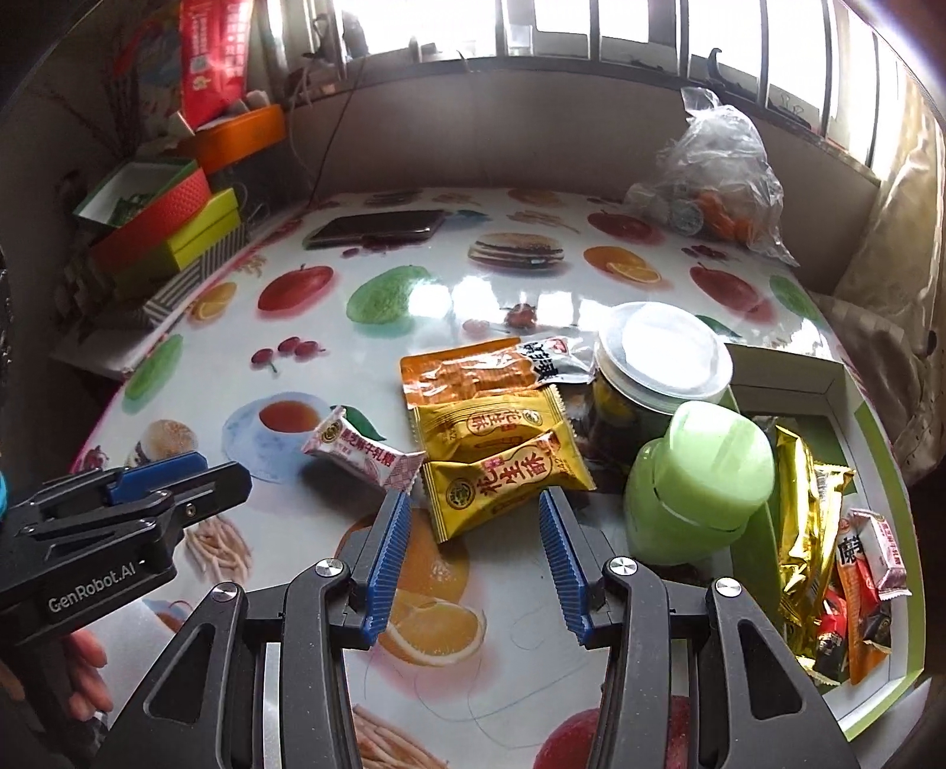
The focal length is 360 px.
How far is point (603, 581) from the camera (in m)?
0.072
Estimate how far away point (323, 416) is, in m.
0.214
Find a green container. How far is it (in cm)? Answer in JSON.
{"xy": [697, 481], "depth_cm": 10.2}
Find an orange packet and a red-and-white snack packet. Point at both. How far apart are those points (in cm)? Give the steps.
Orange packet: pixel (497, 367), depth ≈ 21.9 cm
Red-and-white snack packet: pixel (382, 465), depth ≈ 16.8 cm
Offset across the image ≈ 7.7 cm
Depth offset = 21.9 - 16.8 = 5.1 cm
Straight-line distance = sqrt(offset across the image^2 + depth offset^2) = sqrt(7.7^2 + 5.1^2) = 9.2 cm
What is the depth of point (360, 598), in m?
0.072
